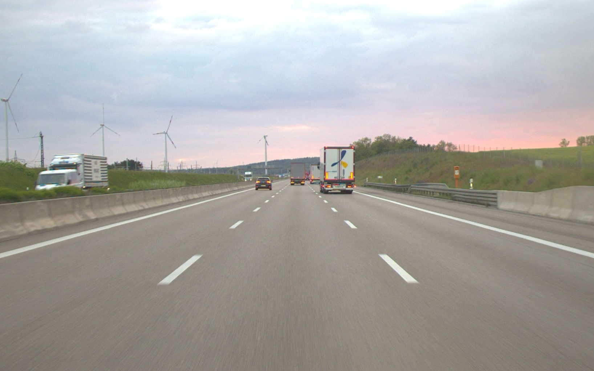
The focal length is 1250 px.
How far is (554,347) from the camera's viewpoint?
10.7 meters

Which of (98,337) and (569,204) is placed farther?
(569,204)

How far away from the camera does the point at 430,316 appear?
13.0m

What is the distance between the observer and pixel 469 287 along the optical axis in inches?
648

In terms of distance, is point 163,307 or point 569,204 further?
point 569,204

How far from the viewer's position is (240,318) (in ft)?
42.1

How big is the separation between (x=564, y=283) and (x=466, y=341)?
6178 millimetres

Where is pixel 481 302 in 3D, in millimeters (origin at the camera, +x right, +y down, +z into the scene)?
(2146, 1348, 14495)

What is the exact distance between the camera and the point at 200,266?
20.0m

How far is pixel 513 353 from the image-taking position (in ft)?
34.6

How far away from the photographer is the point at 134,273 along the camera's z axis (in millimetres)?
18155

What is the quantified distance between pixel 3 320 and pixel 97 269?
21.3ft

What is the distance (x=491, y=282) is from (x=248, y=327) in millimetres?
5804

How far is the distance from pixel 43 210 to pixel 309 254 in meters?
11.1

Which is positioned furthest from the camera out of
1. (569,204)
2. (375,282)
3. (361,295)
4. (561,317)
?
(569,204)

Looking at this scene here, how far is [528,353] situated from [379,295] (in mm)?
4789

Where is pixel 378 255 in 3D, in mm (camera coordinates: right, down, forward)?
(1491, 1276, 22941)

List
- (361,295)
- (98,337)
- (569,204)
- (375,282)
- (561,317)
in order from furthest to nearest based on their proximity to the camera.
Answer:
(569,204), (375,282), (361,295), (561,317), (98,337)

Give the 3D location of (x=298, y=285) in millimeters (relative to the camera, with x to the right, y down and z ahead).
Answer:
(25, 1323, 16673)

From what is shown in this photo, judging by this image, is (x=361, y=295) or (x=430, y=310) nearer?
(x=430, y=310)

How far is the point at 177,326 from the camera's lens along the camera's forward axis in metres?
12.0

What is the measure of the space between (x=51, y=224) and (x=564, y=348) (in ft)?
75.5

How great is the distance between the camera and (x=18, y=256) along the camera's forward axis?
72.2ft
